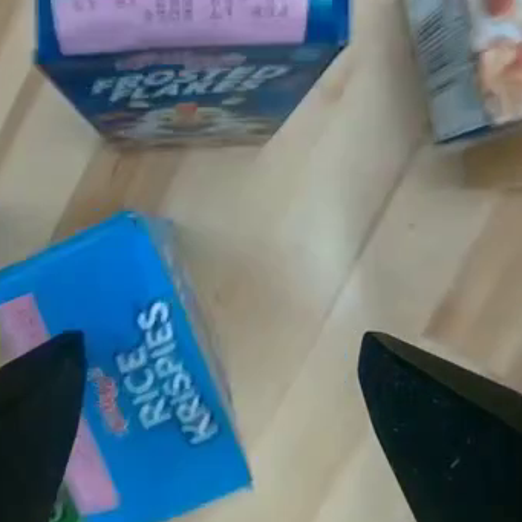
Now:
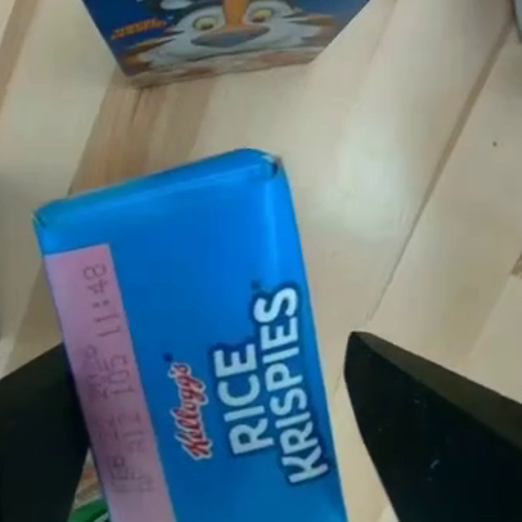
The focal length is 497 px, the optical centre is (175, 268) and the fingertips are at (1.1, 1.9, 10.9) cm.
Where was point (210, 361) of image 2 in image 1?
[114, 362]
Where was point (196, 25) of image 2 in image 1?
[158, 117]
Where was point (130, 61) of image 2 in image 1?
[111, 135]
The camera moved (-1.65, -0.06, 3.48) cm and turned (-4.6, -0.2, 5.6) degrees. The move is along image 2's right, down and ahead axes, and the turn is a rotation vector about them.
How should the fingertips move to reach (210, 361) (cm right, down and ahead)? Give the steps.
In image 1: (114, 362)
Lens distortion: small
Without the rotation = (114, 362) rotated by (4.6, 0.2, -5.6) degrees = (124, 327)
Disparity in x = 124 - 210 = -86 px
Pixels from centre = 124 - 175 = -51 px
Depth = (focal length * move right - pixels from centre * move ahead) / disparity = (497 * (-1.65) - (-51) * 3.48) / (-86) = (-820.05 - (-177.48)) / (-86) = -642.57 / (-86) = 7.5 cm
Right of the camera = (x - centre x) * depth / focal length = (210 - 175) * 7.5 / 497 = 0.5 cm
Down from the camera = (y - centre y) * depth / focal length = (361 - 268) * 7.5 / 497 = 1.4 cm
From the fingertips = (right, down, depth) - fingertips = (0.5, 1.4, 7.5) - (1.1, 1.9, 10.9) = (-0.6, -0.5, -3.4) cm
Would the fingertips close on that exact spot? maybe
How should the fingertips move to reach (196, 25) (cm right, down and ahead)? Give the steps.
In image 1: (158, 117)
Lens distortion: small
Without the rotation = (158, 117) rotated by (4.6, 0.2, -5.6) degrees = (142, 75)
Disparity in x = 142 - 196 = -54 px
Pixels from centre = 142 - 175 = -33 px
Depth = (focal length * move right - pixels from centre * move ahead) / disparity = (497 * (-1.65) - (-33) * 3.48) / (-54) = (-820.05 - (-114.84)) / (-54) = -705.21 / (-54) = 13.1 cm
Right of the camera = (x - centre x) * depth / focal length = (196 - 175) * 13.1 / 497 = 0.6 cm
Down from the camera = (y - centre y) * depth / focal length = (25 - 268) * 13.1 / 497 = -6.4 cm
From the fingertips = (right, down, depth) - fingertips = (0.6, -6.4, 13.1) - (1.1, 1.9, 10.9) = (-0.5, -8.3, 2.2) cm
Would the fingertips close on that exact spot? no
